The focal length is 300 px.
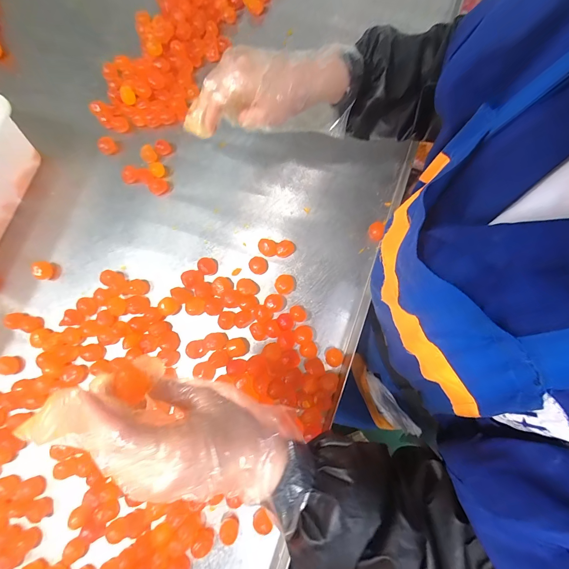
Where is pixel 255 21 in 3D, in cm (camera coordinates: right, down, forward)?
(-5.0, -46.2, 52.2)

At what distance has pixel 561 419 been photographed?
16.3 centimetres

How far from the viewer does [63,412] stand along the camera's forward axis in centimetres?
17.0

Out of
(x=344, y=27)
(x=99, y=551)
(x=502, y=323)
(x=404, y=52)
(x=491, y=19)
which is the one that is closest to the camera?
(x=502, y=323)

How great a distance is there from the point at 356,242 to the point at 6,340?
527 mm

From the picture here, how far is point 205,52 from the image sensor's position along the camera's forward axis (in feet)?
1.673

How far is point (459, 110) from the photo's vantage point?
10.29 inches

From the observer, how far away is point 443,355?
0.229 metres

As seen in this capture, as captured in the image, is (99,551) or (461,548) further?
(99,551)

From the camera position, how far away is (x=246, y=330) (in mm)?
416

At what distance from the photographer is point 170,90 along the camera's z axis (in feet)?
1.622

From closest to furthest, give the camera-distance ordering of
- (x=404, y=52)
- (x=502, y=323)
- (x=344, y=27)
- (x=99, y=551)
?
(x=502, y=323), (x=404, y=52), (x=99, y=551), (x=344, y=27)

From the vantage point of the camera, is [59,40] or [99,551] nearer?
[99,551]

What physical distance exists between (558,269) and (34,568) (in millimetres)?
597

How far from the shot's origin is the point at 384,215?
1.451 ft

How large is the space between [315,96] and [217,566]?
1.800ft

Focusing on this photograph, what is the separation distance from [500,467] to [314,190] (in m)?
0.383

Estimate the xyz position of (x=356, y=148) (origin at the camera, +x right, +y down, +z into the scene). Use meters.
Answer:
(0.110, -0.209, 0.458)

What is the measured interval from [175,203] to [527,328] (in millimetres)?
452

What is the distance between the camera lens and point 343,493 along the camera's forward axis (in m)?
0.208

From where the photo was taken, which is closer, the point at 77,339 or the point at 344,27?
the point at 77,339

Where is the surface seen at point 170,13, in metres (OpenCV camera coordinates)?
(-0.191, -0.454, 0.499)

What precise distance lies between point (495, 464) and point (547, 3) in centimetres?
31.5
